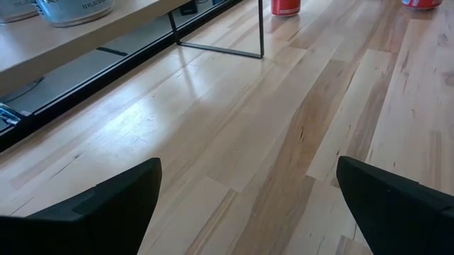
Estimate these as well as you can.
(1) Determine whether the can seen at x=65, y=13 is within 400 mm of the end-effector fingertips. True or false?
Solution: True
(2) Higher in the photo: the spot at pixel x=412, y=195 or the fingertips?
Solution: The fingertips
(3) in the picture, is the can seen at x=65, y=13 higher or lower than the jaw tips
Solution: Higher
